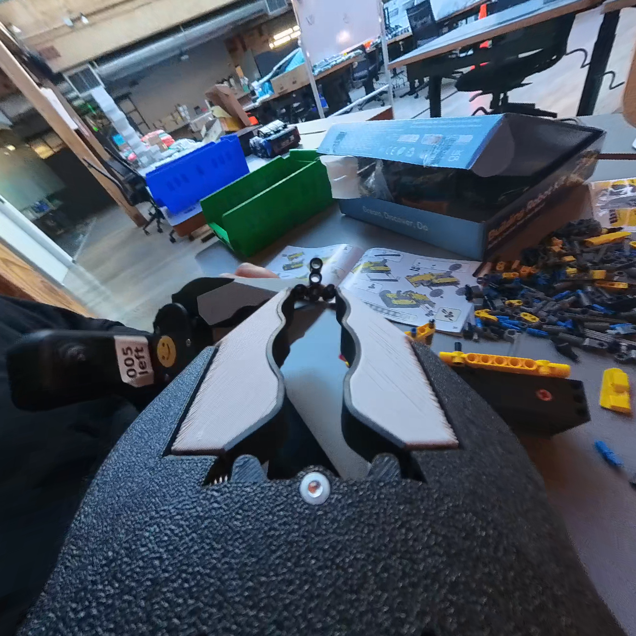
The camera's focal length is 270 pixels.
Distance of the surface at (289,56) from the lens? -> about 287.2 cm
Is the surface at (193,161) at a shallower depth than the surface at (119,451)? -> no
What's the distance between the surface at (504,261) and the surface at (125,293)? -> about 331.3 cm
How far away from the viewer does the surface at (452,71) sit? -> about 170.0 cm
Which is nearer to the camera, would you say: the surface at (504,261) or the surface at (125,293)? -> the surface at (504,261)
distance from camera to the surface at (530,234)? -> about 34.6 cm
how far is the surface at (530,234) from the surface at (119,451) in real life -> about 45.2 cm
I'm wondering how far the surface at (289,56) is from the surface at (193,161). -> about 320.2 cm
